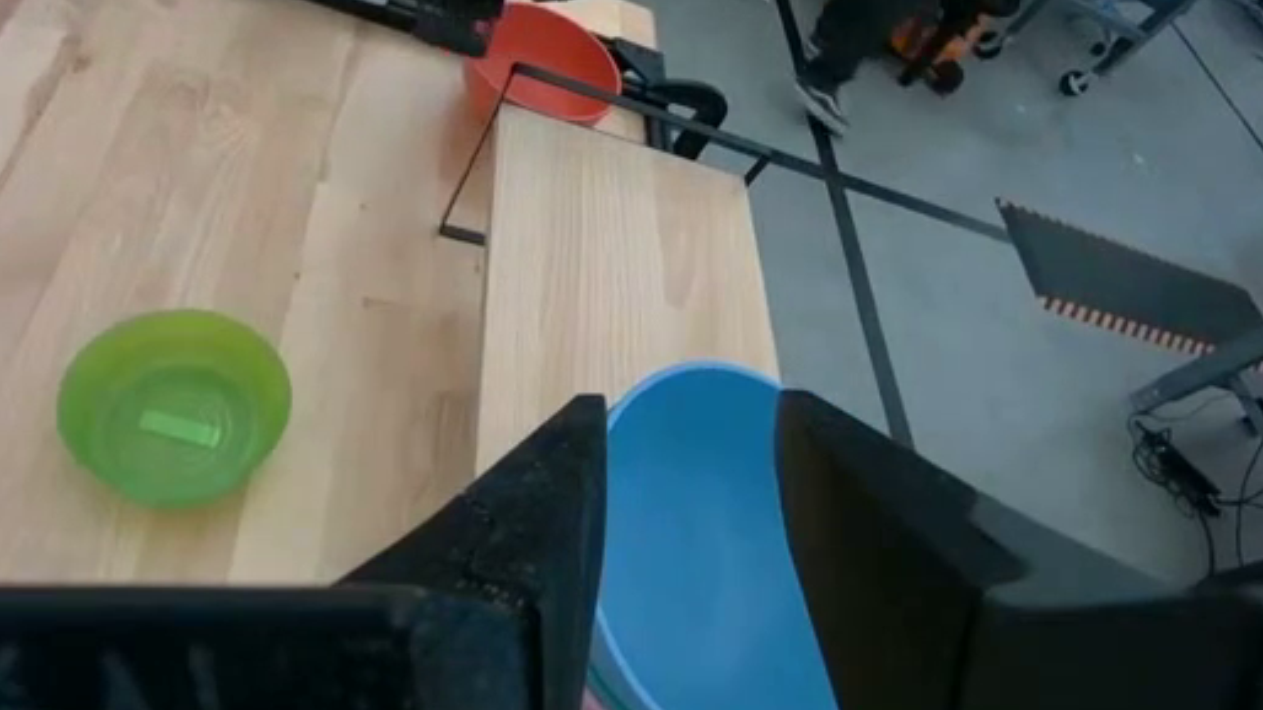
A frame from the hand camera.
- the green bowl at pixel (x=173, y=409) est. width: 114 mm
- est. distance the blue bowl at pixel (x=708, y=652) to the green bowl at pixel (x=173, y=409): 349 mm
- deeper of the red bowl at pixel (x=539, y=38) and the blue bowl at pixel (x=708, y=652): The red bowl
